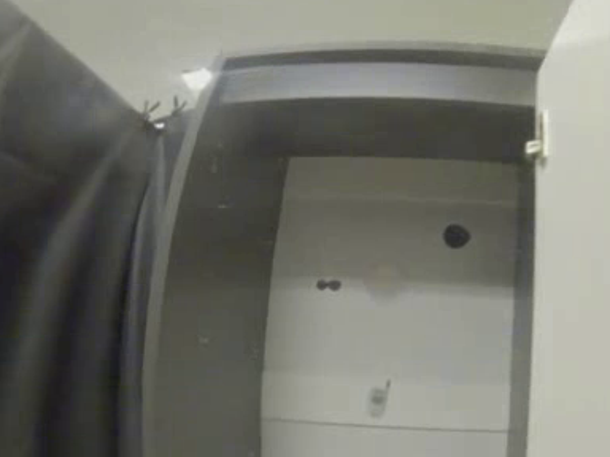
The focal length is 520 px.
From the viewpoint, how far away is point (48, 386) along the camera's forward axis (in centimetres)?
94.1

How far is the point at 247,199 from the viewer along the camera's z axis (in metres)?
0.663

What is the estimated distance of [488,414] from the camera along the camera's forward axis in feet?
2.046

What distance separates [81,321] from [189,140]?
28.58 inches

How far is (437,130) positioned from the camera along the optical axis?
1.978 feet

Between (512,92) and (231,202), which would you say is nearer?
(512,92)

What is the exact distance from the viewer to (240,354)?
64.2 centimetres

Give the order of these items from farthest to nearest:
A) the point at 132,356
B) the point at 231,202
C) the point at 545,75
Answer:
the point at 132,356 → the point at 231,202 → the point at 545,75

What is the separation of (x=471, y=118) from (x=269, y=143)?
0.271 meters

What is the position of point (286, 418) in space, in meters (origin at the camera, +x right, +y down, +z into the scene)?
(-0.036, 0.296, 0.688)

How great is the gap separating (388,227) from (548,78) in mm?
372

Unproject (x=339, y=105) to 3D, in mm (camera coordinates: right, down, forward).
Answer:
(27, -151, 549)

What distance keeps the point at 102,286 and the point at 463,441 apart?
0.887 m

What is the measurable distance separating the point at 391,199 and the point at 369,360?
27.2cm

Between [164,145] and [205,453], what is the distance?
1.100 m

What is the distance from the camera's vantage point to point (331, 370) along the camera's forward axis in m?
0.698

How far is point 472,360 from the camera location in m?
0.657

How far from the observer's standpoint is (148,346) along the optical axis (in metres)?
0.462

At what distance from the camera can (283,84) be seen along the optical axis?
0.540m

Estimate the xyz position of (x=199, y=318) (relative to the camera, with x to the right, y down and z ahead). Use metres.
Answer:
(-0.115, 0.101, 0.545)

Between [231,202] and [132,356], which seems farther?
[132,356]

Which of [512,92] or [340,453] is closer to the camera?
[512,92]

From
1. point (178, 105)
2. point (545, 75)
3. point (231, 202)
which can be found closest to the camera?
point (545, 75)
